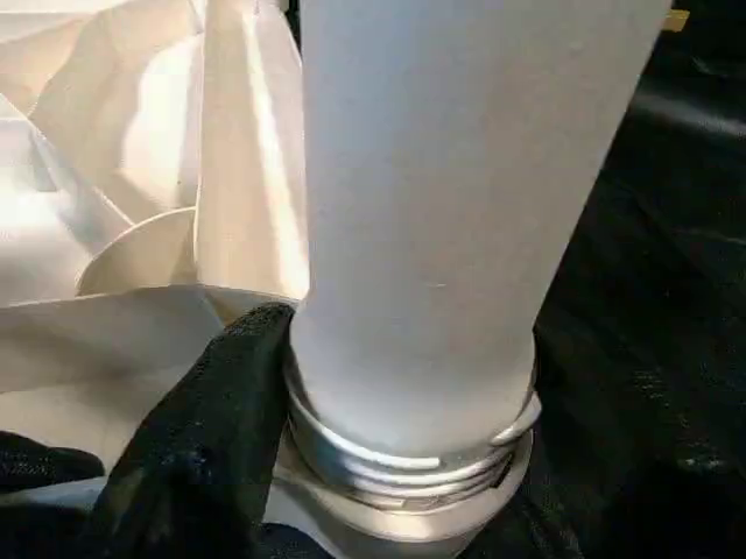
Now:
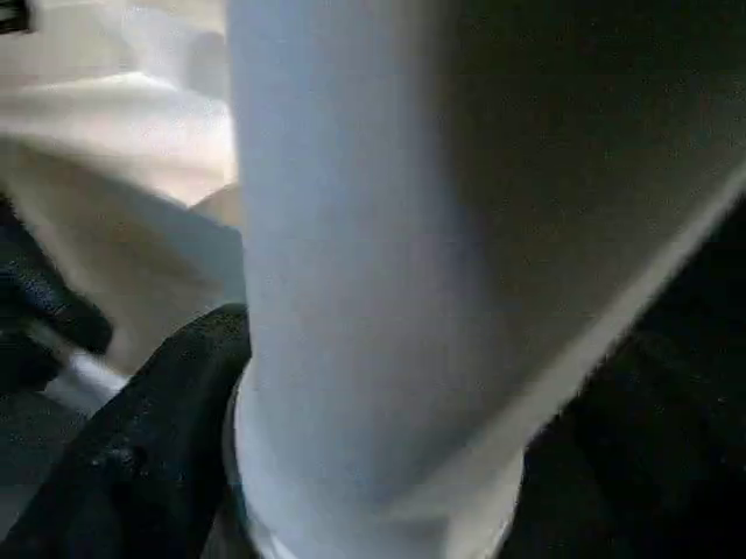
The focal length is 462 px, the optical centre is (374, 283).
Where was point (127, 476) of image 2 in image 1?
on the gripper
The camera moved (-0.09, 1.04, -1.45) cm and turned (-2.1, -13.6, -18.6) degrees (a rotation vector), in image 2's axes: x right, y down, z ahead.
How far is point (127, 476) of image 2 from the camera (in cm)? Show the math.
Match in image 1: it moves with the camera, so can't triangulate
Depth ≈ 5.9 cm
